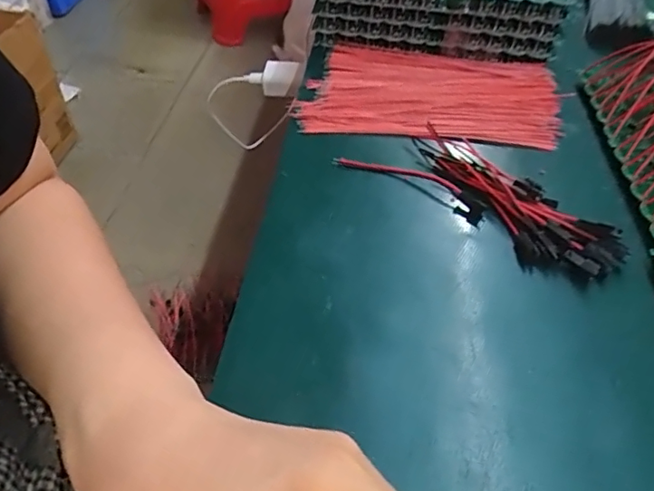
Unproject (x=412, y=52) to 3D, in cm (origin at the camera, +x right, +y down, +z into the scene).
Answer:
(7.1, -15.9, 44.7)

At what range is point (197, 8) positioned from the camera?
209.6 centimetres

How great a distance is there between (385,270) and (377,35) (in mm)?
238

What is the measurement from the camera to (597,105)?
1.296 feet

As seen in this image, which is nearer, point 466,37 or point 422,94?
point 422,94

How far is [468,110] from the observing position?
392 millimetres

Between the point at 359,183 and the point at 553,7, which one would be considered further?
the point at 553,7

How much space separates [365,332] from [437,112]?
7.64 inches

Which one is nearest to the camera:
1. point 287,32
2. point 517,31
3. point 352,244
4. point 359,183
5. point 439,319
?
point 439,319

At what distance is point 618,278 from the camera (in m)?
0.297

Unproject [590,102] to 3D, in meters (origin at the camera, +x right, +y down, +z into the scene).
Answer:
(0.196, -0.106, 0.402)

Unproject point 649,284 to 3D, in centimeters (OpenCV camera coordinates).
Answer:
(17.4, 2.1, 29.1)

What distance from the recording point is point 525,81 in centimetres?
42.0

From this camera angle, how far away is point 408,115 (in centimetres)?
38.1

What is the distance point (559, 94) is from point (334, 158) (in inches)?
7.70

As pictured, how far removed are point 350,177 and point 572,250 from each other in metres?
0.137

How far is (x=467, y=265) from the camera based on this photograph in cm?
30.0

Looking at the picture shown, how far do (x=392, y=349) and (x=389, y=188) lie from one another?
0.119 m

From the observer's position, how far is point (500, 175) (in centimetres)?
33.1

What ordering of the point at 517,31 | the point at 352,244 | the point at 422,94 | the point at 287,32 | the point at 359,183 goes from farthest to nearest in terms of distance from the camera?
the point at 287,32 > the point at 517,31 > the point at 422,94 > the point at 359,183 > the point at 352,244

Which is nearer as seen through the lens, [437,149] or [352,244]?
[352,244]

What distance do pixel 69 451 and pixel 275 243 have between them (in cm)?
15.0

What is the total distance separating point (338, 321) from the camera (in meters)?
0.269
